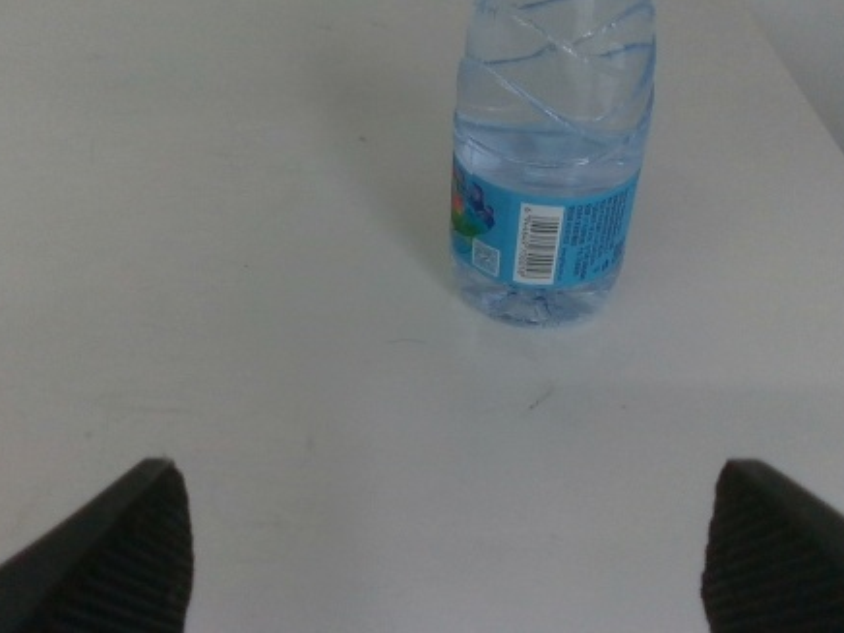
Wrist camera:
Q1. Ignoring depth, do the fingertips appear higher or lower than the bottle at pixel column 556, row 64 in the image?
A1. Lower

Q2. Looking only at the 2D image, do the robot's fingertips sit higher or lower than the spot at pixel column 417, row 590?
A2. Higher

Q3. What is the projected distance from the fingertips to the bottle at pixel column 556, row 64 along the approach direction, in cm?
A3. 15.7 cm

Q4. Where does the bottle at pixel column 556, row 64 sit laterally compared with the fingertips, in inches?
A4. Right by 1.4 in

